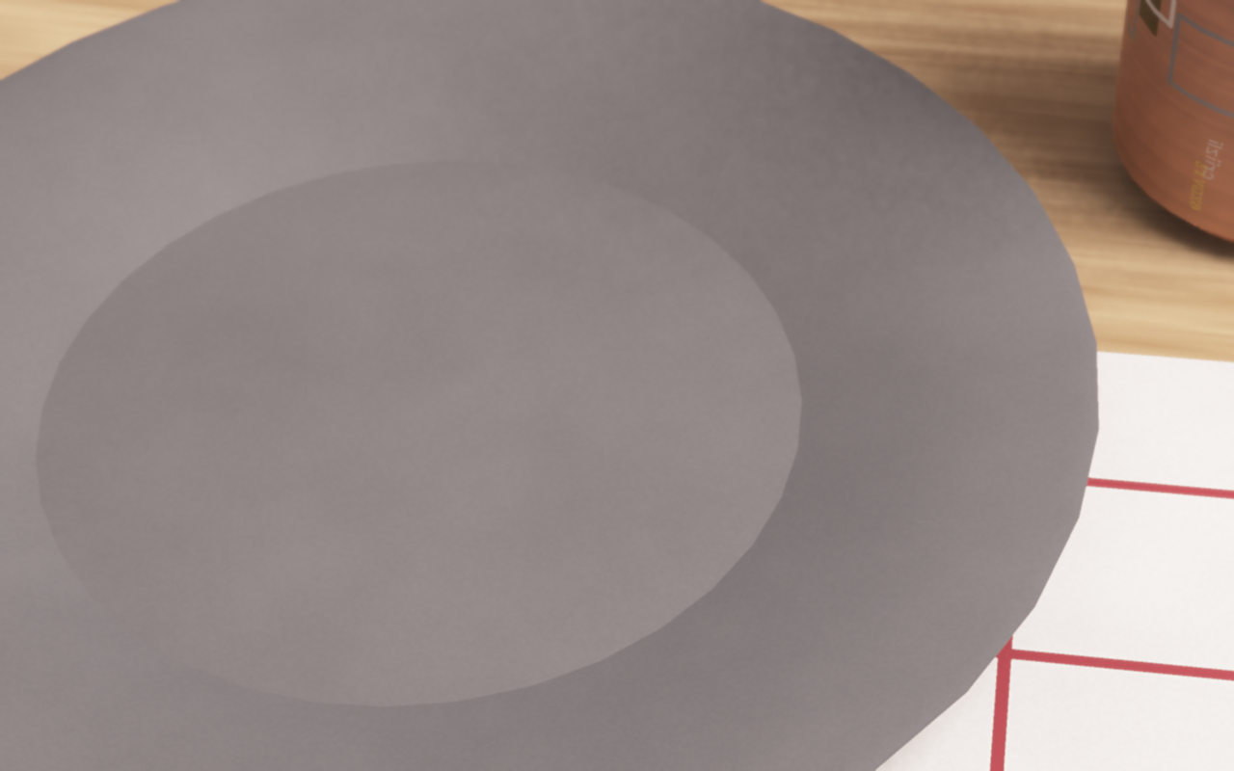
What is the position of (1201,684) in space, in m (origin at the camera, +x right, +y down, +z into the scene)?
(0.088, 0.045, 0.386)

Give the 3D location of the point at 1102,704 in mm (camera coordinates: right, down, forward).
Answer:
(73, 48, 384)

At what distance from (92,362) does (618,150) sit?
103 millimetres

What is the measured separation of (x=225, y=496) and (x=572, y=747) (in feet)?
0.266

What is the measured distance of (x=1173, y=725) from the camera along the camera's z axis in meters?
0.381

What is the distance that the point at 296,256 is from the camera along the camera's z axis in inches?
17.99

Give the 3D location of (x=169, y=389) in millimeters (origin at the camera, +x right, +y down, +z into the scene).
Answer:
(-76, 1, 434)

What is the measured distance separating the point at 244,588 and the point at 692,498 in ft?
0.237

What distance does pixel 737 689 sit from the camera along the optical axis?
0.375 metres

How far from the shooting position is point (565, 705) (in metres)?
0.379

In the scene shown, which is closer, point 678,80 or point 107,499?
point 107,499

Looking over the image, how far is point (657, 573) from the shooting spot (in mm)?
400

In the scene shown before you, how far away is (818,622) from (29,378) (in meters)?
0.144

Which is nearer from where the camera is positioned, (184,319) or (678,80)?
(184,319)

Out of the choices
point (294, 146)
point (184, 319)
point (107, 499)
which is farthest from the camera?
point (294, 146)

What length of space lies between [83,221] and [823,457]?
5.60 inches

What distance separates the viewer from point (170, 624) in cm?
39.7

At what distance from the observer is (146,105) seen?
476mm

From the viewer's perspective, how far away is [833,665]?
0.375m

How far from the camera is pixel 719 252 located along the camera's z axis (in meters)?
0.453

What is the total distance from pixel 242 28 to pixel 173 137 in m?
0.029

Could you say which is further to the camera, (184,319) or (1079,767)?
(184,319)

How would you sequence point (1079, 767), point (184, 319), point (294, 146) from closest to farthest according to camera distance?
1. point (1079, 767)
2. point (184, 319)
3. point (294, 146)
